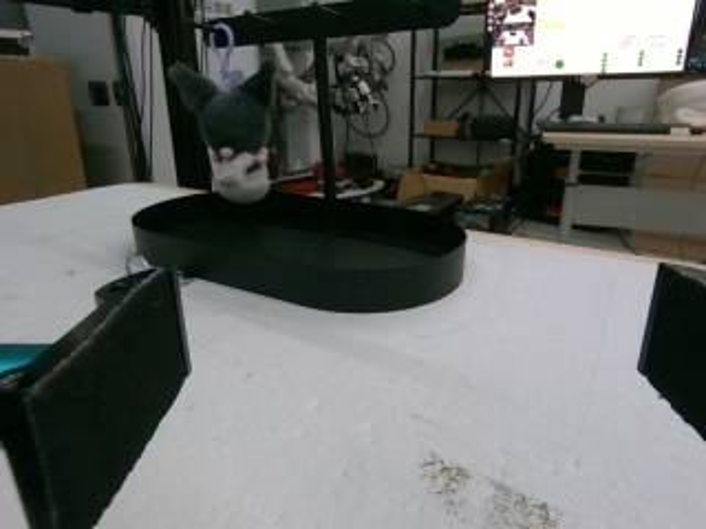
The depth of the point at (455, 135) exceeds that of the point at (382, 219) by 2.6 meters.
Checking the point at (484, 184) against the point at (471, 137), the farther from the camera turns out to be the point at (471, 137).
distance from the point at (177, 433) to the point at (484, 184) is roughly 2.5 meters
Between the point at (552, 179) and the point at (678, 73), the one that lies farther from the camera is the point at (552, 179).
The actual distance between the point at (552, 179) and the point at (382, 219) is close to 2.5 meters.
